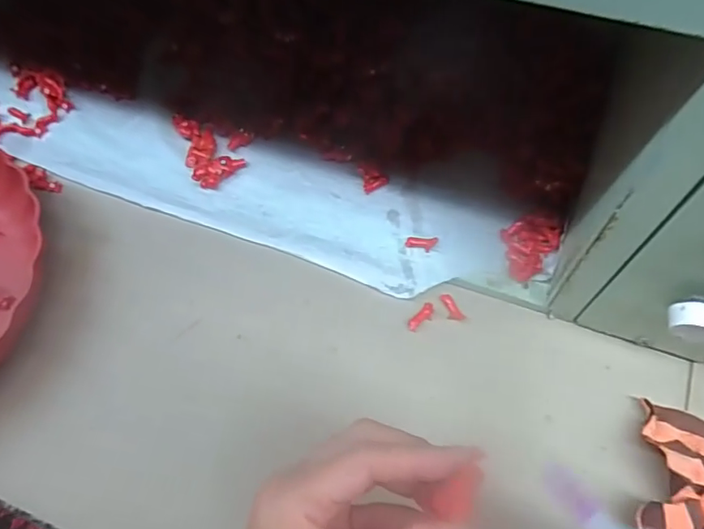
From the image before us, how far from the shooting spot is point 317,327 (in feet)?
1.21

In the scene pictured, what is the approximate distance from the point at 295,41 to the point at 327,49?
0.03 m

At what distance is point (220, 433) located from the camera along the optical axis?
345 mm

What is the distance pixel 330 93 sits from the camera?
41.5cm

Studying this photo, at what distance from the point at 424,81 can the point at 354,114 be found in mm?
63

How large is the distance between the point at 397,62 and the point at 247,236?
0.18 meters

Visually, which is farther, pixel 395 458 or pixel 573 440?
pixel 573 440

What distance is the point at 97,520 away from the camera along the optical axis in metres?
0.32

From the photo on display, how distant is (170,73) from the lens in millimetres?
443

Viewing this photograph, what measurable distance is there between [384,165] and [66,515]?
31.9cm

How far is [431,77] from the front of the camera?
1.339 ft

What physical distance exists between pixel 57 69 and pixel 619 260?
0.46m

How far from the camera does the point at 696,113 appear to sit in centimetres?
19.3

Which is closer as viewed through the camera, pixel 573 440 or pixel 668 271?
pixel 668 271

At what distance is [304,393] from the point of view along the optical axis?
34.9 centimetres

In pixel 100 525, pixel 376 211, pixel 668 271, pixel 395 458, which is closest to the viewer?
pixel 395 458

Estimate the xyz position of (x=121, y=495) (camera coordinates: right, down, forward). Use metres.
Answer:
(-0.147, 0.147, 0.326)

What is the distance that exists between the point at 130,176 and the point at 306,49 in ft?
0.59

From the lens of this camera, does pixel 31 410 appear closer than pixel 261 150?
Yes

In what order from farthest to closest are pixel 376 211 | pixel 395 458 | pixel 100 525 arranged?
pixel 376 211
pixel 100 525
pixel 395 458

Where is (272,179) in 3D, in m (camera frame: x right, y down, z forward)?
(-0.063, -0.067, 0.406)

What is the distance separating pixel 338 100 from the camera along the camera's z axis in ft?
1.35

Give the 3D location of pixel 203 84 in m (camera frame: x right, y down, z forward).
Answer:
(-0.126, -0.152, 0.435)
